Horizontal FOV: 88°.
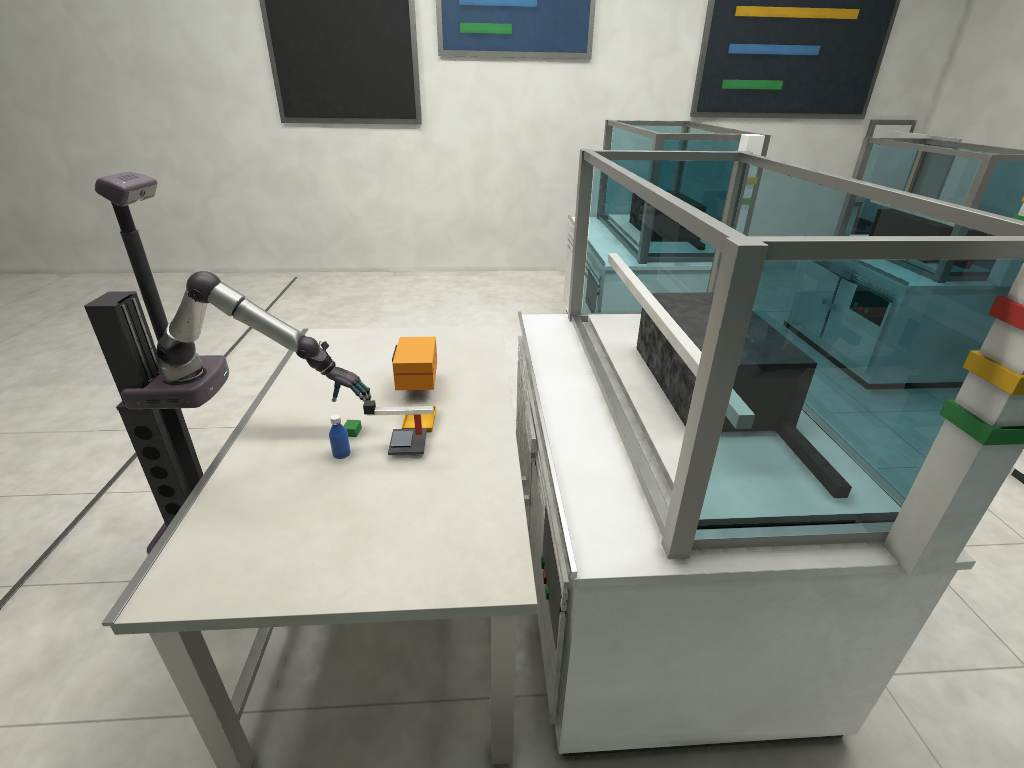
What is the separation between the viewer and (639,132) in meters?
3.505

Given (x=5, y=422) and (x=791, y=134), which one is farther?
(x=791, y=134)

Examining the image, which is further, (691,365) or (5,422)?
(5,422)

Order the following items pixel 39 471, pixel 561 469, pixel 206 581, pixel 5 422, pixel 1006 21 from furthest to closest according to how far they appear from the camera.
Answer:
pixel 1006 21 > pixel 5 422 > pixel 39 471 > pixel 561 469 > pixel 206 581

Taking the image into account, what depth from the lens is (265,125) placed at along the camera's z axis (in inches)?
211.00

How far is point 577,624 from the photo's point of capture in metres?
1.381

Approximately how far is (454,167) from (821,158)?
159.74 inches

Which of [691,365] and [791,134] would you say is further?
[791,134]

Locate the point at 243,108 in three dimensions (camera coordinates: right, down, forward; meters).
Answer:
(-2.672, -2.741, 5.273)

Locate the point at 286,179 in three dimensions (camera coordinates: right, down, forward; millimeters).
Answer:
(-2391, -2168, 5620)

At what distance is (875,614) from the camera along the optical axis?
56.90 inches

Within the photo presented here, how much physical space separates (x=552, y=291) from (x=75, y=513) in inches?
169.77

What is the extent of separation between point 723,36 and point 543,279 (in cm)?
292.5

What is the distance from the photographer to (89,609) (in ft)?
7.214

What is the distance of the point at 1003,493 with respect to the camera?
9.582 feet

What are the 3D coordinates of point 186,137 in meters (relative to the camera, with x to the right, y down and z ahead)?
(-3.295, -2.495, 5.365)

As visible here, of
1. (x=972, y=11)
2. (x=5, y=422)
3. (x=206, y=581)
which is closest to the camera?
(x=206, y=581)

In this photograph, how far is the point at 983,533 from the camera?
2.654m

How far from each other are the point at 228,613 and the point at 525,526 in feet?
2.526

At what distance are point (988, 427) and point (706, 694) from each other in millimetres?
1054

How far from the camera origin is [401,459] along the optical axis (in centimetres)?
178.1

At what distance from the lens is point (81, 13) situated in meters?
4.821

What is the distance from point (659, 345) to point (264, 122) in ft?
16.975
